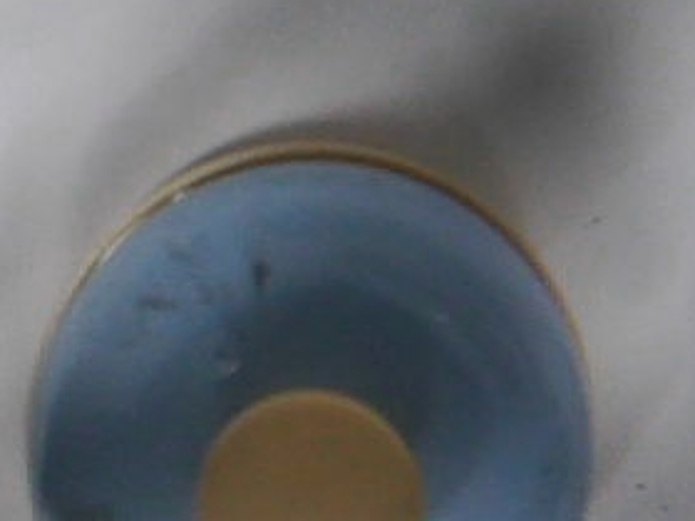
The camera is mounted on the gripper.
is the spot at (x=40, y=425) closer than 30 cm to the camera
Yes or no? yes
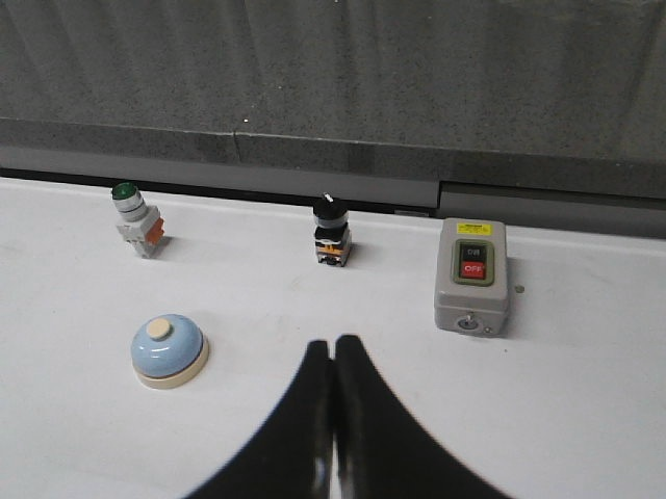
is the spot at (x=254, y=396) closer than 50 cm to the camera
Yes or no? yes
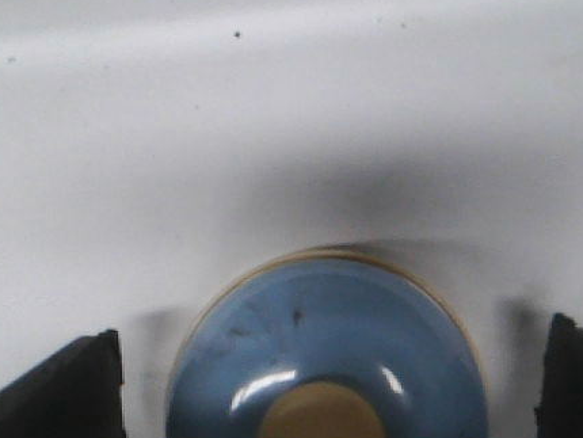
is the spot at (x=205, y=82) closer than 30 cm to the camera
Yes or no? yes
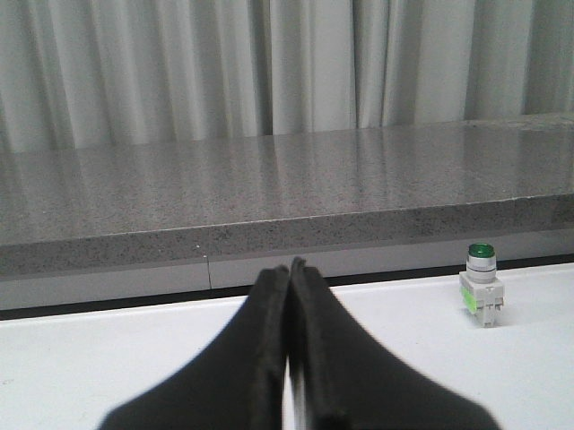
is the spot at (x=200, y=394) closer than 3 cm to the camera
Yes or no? no
